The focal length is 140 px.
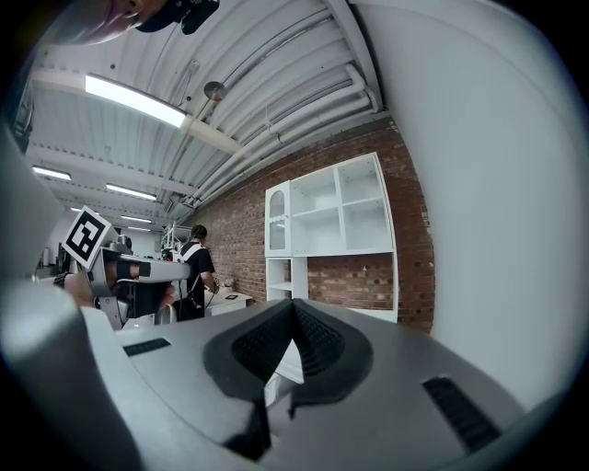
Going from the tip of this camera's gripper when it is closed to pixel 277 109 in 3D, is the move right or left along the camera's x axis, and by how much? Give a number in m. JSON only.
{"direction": "left", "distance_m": 0.204}

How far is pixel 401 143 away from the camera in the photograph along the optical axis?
90.5cm

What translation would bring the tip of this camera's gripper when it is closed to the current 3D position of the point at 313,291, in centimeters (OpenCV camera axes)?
(17.1, 48.6, 112.2)

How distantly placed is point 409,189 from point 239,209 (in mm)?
2118

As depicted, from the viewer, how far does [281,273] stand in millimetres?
1307

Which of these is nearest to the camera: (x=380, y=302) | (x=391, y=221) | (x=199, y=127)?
(x=391, y=221)

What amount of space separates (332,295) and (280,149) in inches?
65.09

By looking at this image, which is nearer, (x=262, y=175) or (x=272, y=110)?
(x=272, y=110)

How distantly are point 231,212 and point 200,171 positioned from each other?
3.722 ft

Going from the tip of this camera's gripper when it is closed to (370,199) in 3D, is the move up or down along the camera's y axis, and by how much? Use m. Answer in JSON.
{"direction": "up", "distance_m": 0.258}

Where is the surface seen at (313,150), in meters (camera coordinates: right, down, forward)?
(0.200, -0.934, 1.425)

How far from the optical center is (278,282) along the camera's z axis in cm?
125.6

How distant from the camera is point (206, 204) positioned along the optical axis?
9.696 ft

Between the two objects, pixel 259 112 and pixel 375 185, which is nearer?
pixel 375 185

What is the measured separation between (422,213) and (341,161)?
2.767 ft

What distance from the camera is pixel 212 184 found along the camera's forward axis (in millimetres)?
2181

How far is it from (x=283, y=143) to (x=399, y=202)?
1.310 meters

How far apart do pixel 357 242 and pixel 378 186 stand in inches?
18.04

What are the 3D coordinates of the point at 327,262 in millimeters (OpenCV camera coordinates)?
(278, 260, 1195)

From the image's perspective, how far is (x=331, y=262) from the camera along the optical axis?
117.2 cm

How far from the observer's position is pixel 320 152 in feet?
4.481

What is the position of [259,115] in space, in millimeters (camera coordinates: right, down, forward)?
(-429, -1421, 1353)

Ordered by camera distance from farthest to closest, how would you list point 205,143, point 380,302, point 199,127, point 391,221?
point 205,143
point 199,127
point 380,302
point 391,221

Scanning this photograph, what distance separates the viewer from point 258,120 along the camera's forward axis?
1431 millimetres

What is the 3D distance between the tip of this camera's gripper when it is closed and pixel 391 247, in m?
0.778

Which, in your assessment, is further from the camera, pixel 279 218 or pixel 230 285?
pixel 230 285

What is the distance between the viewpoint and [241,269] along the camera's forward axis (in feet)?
6.104
